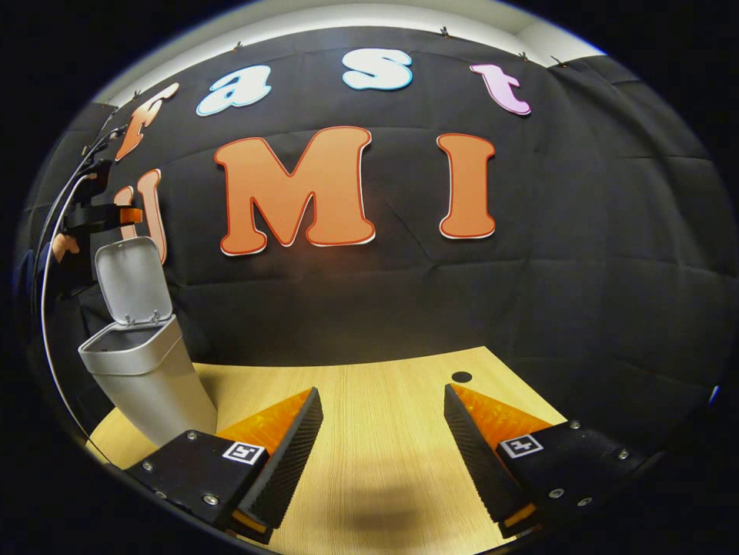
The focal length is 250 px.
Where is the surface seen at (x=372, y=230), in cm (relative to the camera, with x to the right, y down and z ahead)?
(0.6, -11.5, 52.4)

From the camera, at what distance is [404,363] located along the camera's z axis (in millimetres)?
646

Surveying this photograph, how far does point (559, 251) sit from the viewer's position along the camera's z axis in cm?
59.1

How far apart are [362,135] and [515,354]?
86.7cm

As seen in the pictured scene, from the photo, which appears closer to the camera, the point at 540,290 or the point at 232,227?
the point at 232,227

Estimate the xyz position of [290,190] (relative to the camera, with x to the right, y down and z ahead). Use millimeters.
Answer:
(-169, -211, 477)

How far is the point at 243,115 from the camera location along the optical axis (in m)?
0.418

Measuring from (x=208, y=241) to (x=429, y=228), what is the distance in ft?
1.728

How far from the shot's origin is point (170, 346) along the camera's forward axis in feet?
1.025

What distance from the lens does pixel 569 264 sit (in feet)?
1.972

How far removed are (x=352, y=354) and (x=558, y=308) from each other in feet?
2.273

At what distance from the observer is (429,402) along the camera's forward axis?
47.2 centimetres

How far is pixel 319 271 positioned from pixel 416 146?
40.0cm

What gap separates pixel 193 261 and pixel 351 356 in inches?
20.00

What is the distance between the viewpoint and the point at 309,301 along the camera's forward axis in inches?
22.34

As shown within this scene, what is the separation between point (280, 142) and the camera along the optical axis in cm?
44.7

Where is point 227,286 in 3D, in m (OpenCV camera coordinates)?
(-0.349, 0.022, 0.531)

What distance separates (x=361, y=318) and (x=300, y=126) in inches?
21.59

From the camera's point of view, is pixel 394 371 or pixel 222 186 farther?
pixel 394 371

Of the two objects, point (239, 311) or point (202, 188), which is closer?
point (202, 188)

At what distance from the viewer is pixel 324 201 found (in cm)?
49.3
